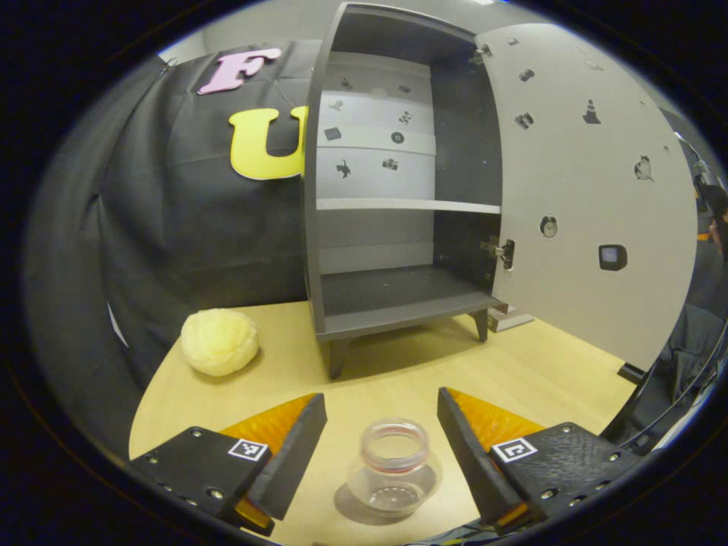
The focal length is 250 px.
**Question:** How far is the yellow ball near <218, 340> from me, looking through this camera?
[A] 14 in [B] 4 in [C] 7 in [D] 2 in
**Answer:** A

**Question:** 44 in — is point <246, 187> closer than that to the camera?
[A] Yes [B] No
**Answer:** A

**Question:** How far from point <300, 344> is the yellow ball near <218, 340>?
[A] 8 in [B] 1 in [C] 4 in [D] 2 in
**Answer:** A

